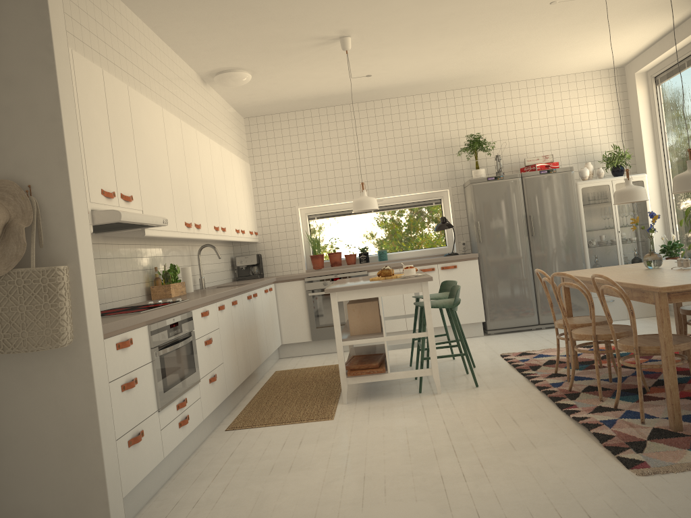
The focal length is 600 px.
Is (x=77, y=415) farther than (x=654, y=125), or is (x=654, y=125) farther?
(x=654, y=125)

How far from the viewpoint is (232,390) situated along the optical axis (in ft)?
14.8

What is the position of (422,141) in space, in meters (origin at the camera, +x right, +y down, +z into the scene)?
(0.92, -1.36, 7.20)

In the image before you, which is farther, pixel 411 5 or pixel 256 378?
pixel 256 378

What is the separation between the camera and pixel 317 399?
4.63 m

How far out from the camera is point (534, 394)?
4.06 metres

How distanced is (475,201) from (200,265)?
3068mm

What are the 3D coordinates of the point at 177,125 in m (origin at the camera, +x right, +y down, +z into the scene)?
(-1.31, -1.01, 4.69)

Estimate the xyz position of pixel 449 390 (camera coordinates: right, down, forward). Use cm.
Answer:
(78, 101, 445)

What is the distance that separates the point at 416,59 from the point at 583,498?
4.45 metres

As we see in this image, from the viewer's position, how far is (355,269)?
21.9 feet

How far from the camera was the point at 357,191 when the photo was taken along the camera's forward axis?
7.25 m

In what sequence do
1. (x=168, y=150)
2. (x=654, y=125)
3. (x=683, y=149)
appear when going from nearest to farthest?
(x=168, y=150) < (x=683, y=149) < (x=654, y=125)

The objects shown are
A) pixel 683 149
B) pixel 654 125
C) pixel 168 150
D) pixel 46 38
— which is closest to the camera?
pixel 46 38

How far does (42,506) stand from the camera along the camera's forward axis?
2376mm

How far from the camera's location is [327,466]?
3167mm

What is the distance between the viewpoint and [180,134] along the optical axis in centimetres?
473

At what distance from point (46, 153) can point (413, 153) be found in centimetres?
531

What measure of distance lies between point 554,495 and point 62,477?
2.00m

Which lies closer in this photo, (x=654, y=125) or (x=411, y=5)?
(x=411, y=5)

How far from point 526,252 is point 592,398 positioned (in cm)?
306

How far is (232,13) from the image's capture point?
4262 millimetres

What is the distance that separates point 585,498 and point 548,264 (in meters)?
4.46
